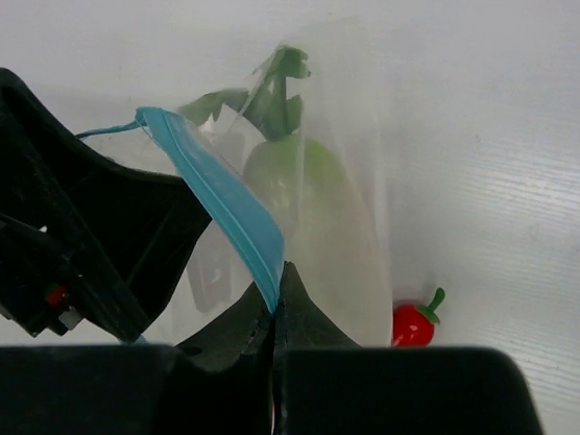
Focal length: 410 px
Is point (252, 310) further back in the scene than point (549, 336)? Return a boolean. False
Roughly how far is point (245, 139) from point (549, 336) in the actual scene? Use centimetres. 25.1 cm.
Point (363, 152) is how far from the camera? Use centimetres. 29.3 cm.
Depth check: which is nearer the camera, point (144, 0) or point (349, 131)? Point (349, 131).
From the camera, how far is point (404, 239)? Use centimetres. 28.8 cm.
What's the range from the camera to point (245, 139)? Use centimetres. 31.9 cm.
